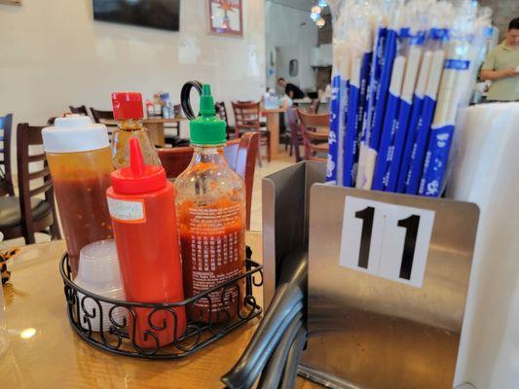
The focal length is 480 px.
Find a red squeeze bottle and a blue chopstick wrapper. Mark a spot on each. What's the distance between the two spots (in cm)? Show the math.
Red squeeze bottle: at (147, 247), depth ≈ 45.2 cm
Blue chopstick wrapper: at (439, 145), depth ≈ 36.7 cm
Difference in the image plane ≈ 25.8 cm
Depth difference = 45.2 − 36.7 = 8.5 cm
Total distance = √(difference in the image plane² + depth difference²) = √(25.8² + 8.5²) = 27.2 cm
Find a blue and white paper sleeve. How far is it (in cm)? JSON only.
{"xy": [371, 106], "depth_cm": 38.7}
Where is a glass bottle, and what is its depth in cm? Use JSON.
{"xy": [210, 219], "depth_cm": 48.9}
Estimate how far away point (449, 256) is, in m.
0.377
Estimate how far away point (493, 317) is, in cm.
41.8
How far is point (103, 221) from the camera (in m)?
0.572
